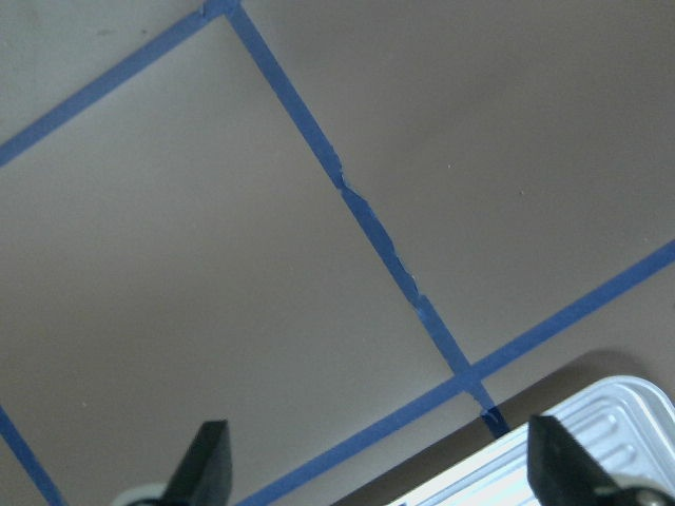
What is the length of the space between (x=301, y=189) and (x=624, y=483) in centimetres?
23.5

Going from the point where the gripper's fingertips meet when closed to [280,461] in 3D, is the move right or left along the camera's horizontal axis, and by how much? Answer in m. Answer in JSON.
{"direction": "left", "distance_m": 0.047}

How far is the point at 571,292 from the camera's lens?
0.845 ft

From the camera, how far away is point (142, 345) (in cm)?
27.3

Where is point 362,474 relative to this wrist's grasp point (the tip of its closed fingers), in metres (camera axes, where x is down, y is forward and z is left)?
(0.065, 0.111, 0.001)

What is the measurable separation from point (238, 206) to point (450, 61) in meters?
0.14

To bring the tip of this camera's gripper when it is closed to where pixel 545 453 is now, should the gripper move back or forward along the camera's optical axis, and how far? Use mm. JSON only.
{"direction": "back", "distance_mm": 28}

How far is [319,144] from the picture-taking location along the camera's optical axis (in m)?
0.26

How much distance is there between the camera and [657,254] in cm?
25.4

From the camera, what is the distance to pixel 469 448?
266mm

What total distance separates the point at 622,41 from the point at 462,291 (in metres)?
0.15

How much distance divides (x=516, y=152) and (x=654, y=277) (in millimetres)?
98

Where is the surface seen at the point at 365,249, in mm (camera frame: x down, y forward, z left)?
(0, 262, -12)

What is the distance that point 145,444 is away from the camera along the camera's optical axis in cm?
27.8

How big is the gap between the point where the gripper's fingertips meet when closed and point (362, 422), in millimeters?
115

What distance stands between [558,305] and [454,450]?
0.10 m

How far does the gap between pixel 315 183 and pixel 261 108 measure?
0.163ft

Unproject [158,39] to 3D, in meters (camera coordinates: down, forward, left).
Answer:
(-0.113, 0.260, 0.099)

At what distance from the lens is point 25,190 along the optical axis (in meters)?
0.27

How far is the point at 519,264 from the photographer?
0.847 feet

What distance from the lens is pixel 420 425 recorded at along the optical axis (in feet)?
0.88

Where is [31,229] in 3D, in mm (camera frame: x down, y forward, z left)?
(-11, 272, 175)
